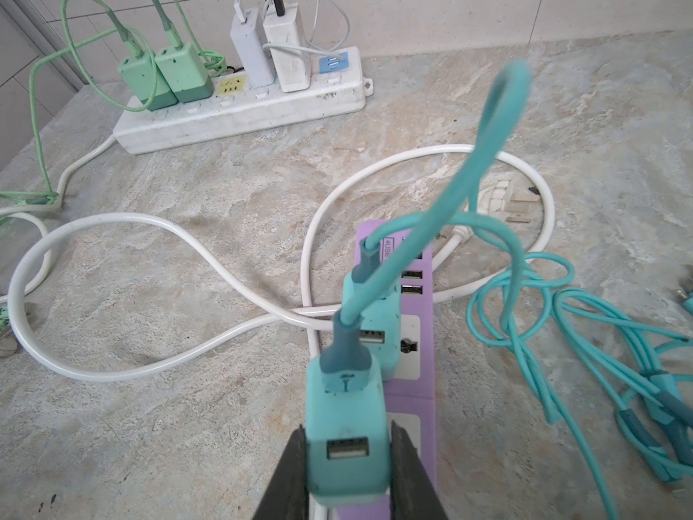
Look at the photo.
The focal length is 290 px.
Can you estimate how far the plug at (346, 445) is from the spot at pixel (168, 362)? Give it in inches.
It comes to 7.5 in.

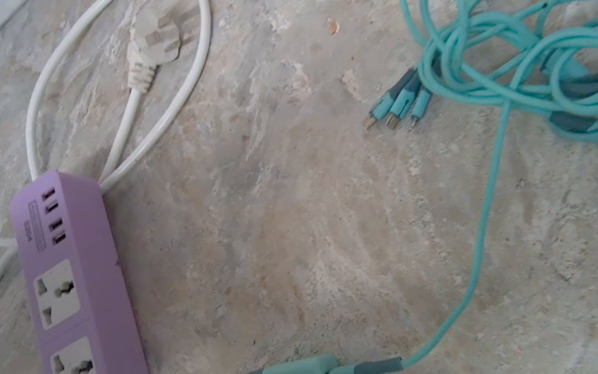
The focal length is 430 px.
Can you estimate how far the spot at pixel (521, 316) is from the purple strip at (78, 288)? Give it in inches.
It comes to 10.4 in.

